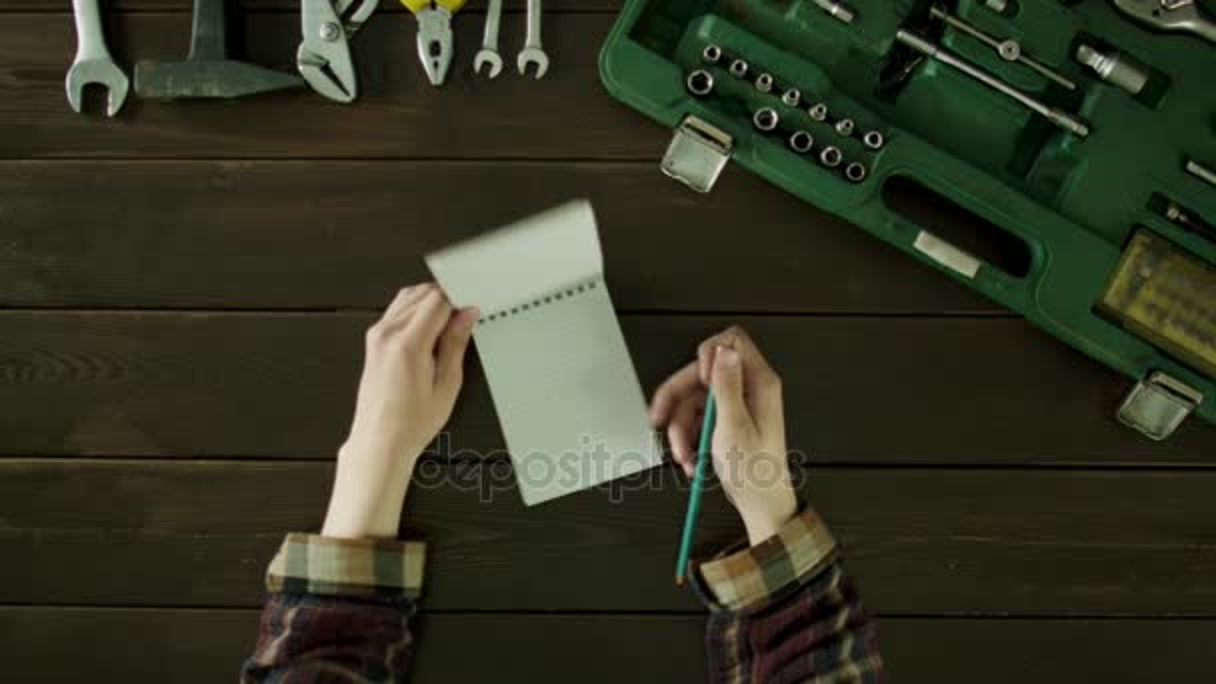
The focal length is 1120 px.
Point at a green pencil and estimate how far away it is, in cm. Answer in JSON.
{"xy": [697, 487], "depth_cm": 83.6}
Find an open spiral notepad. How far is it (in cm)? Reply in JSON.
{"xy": [551, 353], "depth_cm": 86.5}
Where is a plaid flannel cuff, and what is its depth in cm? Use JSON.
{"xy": [347, 567], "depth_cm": 79.6}
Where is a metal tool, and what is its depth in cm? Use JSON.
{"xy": [995, 83], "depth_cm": 83.8}
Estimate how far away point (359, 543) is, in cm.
80.7
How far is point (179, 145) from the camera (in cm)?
87.8
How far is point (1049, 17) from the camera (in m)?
0.834
